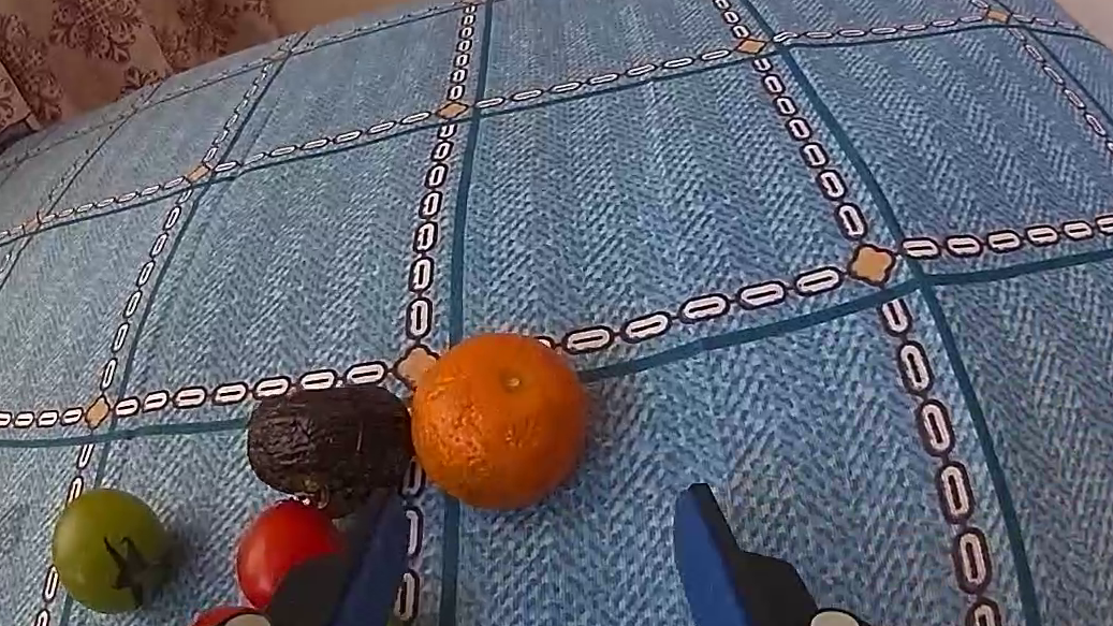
- 0.6 inches wide hole, the orange at (501, 411) pass or not
1) No 2) Yes
- 1
